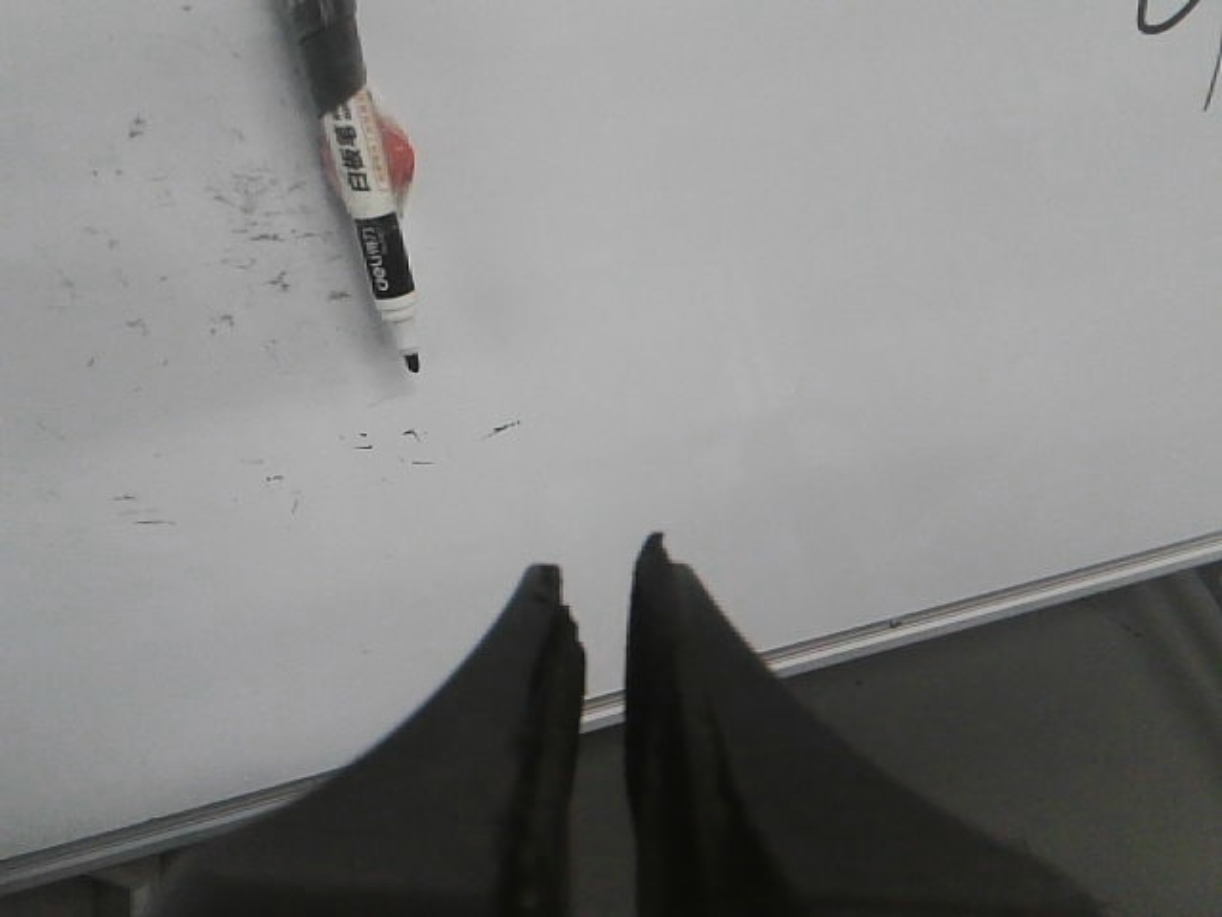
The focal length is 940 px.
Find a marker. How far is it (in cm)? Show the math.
Pixel: (316, 42)
Edges: (338, 189), (391, 174)
Size in the image = sqrt((391 - 338)**2 + (189 - 174)**2) = 55 px
Real size ~ 1.8 cm
Distance = focal length * real size / size in the image = 940 * 1.8 / 55 = 30.8 cm
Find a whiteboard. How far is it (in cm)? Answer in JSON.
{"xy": [829, 295], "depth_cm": 38.5}
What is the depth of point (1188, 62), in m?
0.373
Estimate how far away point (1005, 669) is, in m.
1.038
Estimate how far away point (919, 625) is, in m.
0.454
